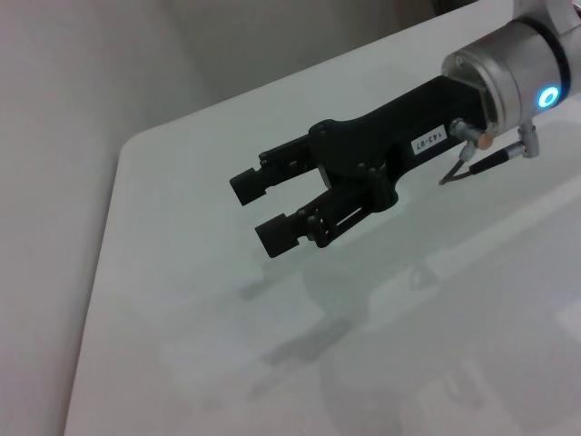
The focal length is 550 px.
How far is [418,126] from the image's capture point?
0.30m

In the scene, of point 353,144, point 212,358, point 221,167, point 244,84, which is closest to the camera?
point 353,144

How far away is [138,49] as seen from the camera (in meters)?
0.71

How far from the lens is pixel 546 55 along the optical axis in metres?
0.28

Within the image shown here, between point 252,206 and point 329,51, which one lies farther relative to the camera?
point 329,51

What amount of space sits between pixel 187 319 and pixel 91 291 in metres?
0.13

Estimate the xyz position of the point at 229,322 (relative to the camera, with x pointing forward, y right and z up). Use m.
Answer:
(0.389, -0.038, -0.072)

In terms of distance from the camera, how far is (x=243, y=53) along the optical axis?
0.88 metres

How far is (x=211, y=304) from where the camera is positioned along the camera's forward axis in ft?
1.33

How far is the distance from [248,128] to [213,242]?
5.20 inches

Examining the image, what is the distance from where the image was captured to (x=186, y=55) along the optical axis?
0.85 m

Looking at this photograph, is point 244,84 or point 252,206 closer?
point 252,206

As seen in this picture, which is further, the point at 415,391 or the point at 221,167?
the point at 221,167

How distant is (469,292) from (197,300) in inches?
7.55

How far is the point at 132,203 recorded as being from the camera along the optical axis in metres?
0.51

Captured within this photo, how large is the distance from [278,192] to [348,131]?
15.0cm

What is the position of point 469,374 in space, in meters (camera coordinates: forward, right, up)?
(0.312, 0.104, -0.086)

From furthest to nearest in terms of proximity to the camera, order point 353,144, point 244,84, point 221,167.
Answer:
point 244,84, point 221,167, point 353,144

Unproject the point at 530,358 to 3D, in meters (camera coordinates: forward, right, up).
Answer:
(0.306, 0.135, -0.076)

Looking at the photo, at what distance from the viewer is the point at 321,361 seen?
347 millimetres

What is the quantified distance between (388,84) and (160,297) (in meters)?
0.27

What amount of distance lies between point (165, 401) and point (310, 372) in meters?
0.10

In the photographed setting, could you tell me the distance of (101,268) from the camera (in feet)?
1.54
